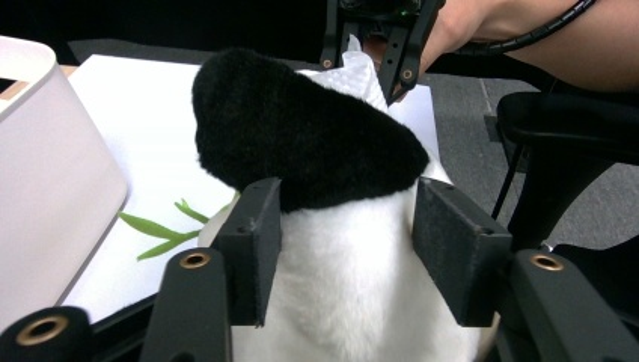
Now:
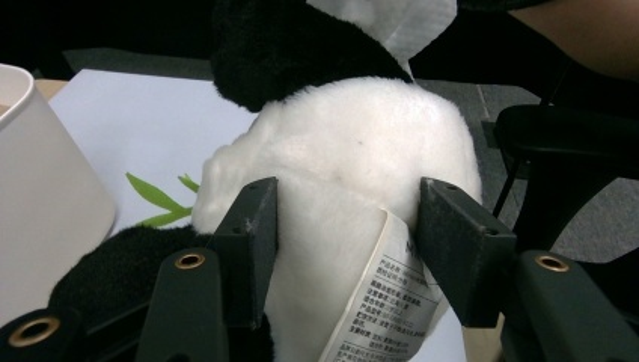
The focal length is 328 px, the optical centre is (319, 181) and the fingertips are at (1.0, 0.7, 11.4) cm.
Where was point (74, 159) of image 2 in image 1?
[90, 134]
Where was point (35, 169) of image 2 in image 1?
[54, 142]
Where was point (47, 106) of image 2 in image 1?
[66, 81]
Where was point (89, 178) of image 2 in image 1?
[103, 154]
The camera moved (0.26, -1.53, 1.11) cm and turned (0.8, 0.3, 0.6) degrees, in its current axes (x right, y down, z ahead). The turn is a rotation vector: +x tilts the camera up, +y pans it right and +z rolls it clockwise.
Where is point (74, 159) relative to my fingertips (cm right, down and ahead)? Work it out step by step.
Match in image 1: (90, 134)
Lens distortion: small
With the camera's turn undone = (90, 134) rotated by (-0.8, -0.3, -0.6) degrees = (87, 141)
Shift in y = 141 - 159 = -18 px
Pixels from centre = 141 - 181 = -40 px
Depth = (focal length · move down - pixels from centre · move ahead) / shift = (328 · (-1.53) - (-40) · 1.11) / (-18) = (-501.84 - (-44.4)) / (-18) = -457.44 / (-18) = 25.4 cm
Right of the camera ≈ -19.2 cm
Down from the camera ≈ -1.7 cm
Offset = (right, down, depth) - fingertips = (-19.2, -1.7, 25.4) - (1.0, 0.7, 11.4) = (-20.2, -2.4, 14.0) cm
Between the fingers? no
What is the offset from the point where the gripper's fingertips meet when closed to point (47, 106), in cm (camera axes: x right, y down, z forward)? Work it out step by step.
Match in image 1: (66, 81)
Lens distortion: small
With the camera's turn undone = (66, 81) rotated by (-0.8, -0.3, -0.6) degrees = (63, 88)
Shift in y = 88 - 106 = -18 px
Pixels from centre = 88 - 181 = -93 px
Depth = (focal length · move down - pixels from centre · move ahead) / shift = (328 · (-1.53) - (-93) · 1.11) / (-18) = (-501.84 - (-103.23)) / (-18) = -398.61 / (-18) = 22.1 cm
Right of the camera ≈ -18.5 cm
Down from the camera ≈ -5.1 cm
Offset = (right, down, depth) - fingertips = (-18.5, -5.1, 22.1) - (1.0, 0.7, 11.4) = (-19.5, -5.8, 10.7) cm
Between the fingers? no
